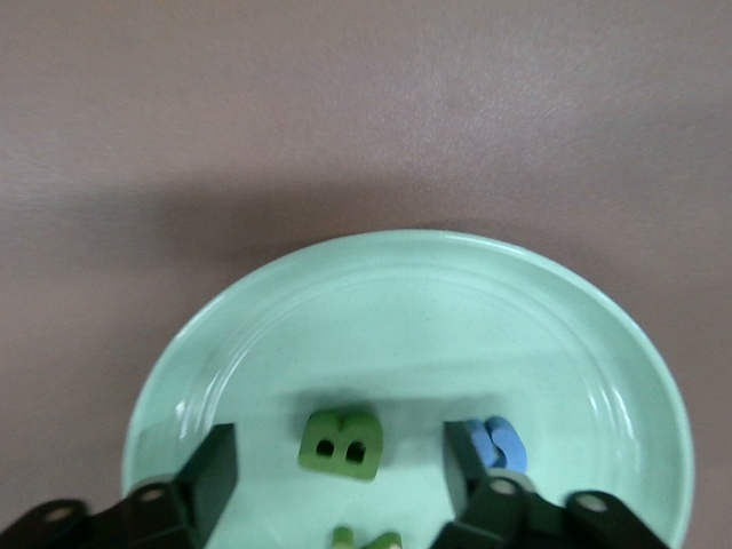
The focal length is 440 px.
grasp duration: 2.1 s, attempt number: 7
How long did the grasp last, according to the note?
The grasp lasted 2.1 seconds.
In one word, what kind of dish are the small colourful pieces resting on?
Plate
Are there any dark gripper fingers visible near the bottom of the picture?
Yes, two black ones.
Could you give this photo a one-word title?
Letters
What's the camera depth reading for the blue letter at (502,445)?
167 mm.
